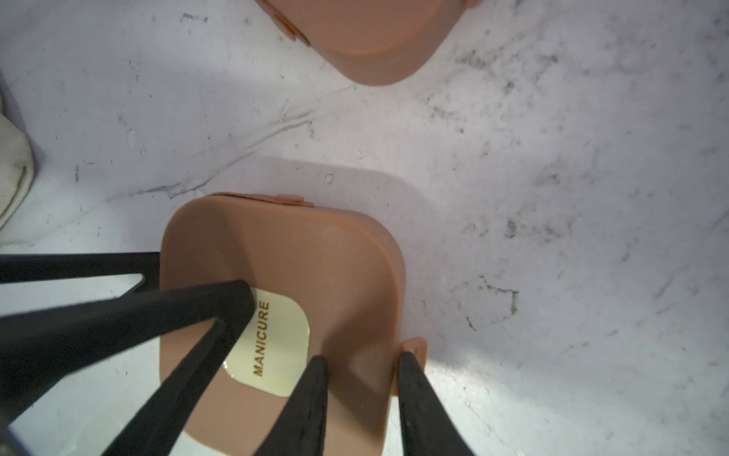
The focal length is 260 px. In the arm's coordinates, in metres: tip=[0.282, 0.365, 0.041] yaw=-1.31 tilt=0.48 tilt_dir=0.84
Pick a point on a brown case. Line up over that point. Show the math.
Brown case: pixel (378, 38)
Going straight down, the gripper lands at: (361, 369)
Gap right in the picture ≈ 0.006 m
Gap up in the picture ≈ 0.106 m
Picture right, in the arm's axes = (cos(yaw), sin(yaw)) = (cos(-1.31), sin(-1.31)) = (0.258, -0.966)
Picture up, in the arm's axes = (-sin(yaw), cos(yaw)) = (0.966, 0.258)
Move = gap right · picture right + gap up · picture up = 0.006 · (0.258, -0.966) + 0.106 · (0.966, 0.258) = (0.104, 0.022) m
New position = tip + move = (0.282, 0.365) + (0.104, 0.022) = (0.386, 0.387) m
Length of the move = √(0.104² + 0.022²) = 0.106 m
Lined up to begin with (within 0.02 m)? 0.106 ≥ 0.02, so no
